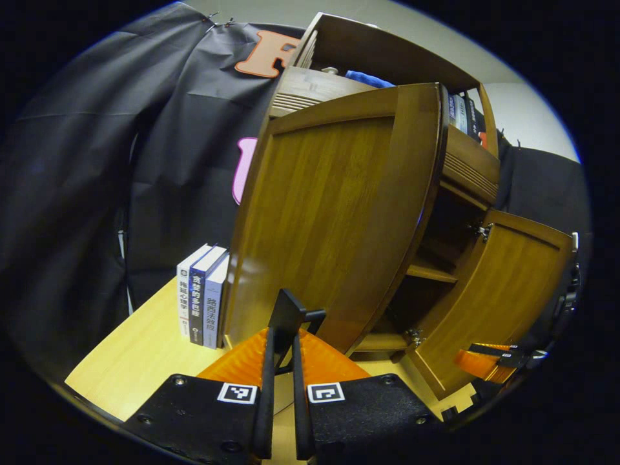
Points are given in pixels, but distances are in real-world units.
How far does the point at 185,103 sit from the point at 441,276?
928mm

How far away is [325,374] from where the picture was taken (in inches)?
3.04

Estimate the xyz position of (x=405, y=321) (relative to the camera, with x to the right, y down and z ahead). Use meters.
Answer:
(0.320, 0.324, 0.568)

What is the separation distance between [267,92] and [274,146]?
1.851 ft

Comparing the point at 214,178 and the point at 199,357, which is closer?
the point at 199,357

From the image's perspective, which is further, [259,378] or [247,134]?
[247,134]

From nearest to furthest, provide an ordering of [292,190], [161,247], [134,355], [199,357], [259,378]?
[259,378], [292,190], [134,355], [199,357], [161,247]

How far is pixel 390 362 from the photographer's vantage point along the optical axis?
20.13 inches

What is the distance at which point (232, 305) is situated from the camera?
353 mm

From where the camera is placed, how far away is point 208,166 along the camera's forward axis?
58.5 cm

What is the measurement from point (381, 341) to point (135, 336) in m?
0.674

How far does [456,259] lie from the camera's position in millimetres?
444

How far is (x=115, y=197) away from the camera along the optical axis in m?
0.378

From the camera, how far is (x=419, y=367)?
1.273 feet

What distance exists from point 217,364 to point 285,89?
1.314 ft

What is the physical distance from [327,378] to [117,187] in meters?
0.649

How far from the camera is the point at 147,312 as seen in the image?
42.7 cm

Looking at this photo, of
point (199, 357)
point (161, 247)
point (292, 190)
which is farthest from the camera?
point (161, 247)

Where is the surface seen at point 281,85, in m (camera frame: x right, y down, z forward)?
(-0.038, -0.285, 0.266)

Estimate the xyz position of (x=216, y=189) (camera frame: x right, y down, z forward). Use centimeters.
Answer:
(-31.1, -16.5, 62.5)

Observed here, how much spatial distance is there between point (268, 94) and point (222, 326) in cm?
85.4

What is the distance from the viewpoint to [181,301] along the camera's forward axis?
37.6 centimetres
